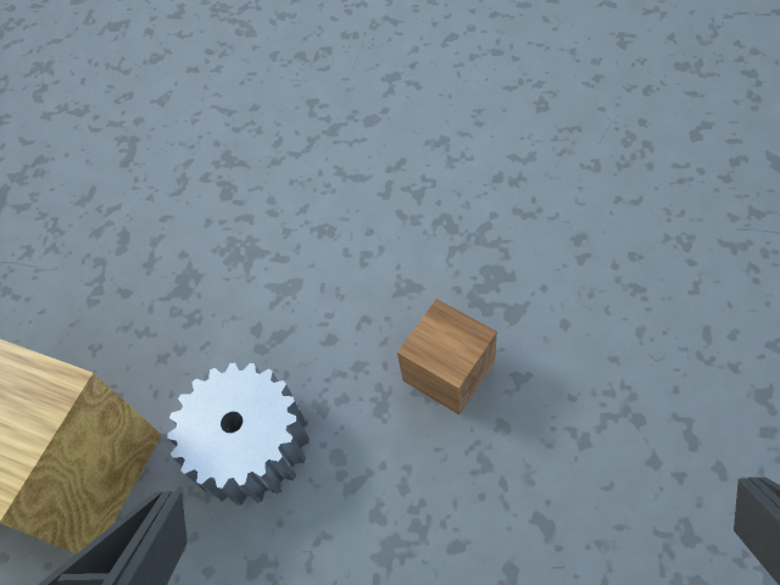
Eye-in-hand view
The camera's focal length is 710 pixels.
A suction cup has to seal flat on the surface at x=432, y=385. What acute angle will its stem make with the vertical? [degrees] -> around 90°
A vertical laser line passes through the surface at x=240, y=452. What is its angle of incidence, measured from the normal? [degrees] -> around 0°
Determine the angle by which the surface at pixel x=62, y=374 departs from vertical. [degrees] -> around 90°
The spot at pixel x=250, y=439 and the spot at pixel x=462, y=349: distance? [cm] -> around 8 cm
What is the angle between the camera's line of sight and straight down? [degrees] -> around 31°
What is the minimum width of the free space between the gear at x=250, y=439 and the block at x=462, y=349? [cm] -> around 4 cm
